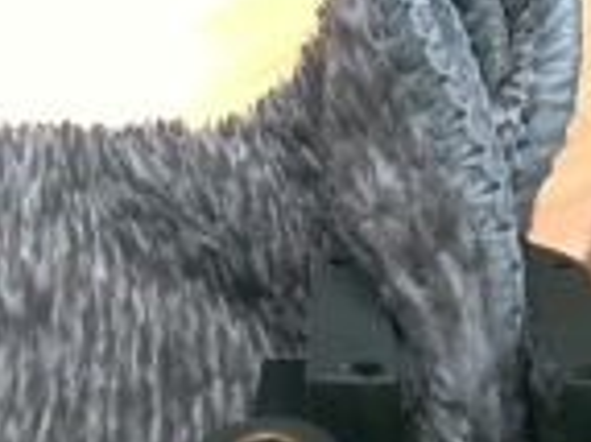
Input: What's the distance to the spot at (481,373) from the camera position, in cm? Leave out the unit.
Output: 9.0
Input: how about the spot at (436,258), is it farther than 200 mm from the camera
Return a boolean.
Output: False
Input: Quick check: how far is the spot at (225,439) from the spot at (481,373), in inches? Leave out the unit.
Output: 1.1
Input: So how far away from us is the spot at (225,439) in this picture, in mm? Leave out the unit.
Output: 78
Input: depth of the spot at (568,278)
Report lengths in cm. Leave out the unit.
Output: 10.4
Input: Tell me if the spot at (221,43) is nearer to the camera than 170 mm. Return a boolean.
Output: False
